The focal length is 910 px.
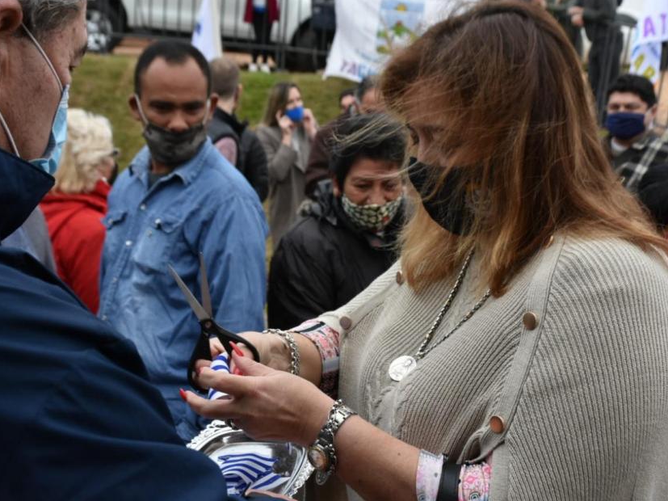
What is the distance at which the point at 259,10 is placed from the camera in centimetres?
1204

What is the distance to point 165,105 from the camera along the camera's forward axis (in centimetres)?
366

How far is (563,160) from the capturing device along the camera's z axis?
1.83m

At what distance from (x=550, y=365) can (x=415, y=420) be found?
33 centimetres

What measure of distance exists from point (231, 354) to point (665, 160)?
12.7ft

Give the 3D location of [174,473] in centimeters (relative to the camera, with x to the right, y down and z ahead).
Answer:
(-21, 29, 119)

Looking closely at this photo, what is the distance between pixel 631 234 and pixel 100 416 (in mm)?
1094

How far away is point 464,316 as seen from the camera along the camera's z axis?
1.92 metres

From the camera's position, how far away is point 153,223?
339 centimetres

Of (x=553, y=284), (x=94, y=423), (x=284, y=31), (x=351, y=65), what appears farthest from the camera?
(x=284, y=31)

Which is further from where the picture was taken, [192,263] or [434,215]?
[192,263]

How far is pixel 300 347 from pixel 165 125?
1.69 m

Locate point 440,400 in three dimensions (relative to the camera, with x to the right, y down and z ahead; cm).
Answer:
(21, 30, 182)

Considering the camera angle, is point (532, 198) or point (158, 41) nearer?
point (532, 198)

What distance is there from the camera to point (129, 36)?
1213 centimetres

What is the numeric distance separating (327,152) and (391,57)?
3.07m

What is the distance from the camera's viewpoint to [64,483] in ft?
3.57

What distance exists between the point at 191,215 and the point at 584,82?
178cm

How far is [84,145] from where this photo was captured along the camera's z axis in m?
4.61

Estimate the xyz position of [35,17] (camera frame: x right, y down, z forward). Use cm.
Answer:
(-46, -36, 142)

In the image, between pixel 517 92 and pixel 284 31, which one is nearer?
pixel 517 92

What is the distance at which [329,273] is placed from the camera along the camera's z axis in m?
3.75

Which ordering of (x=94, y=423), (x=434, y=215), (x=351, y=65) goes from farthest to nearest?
(x=351, y=65) → (x=434, y=215) → (x=94, y=423)
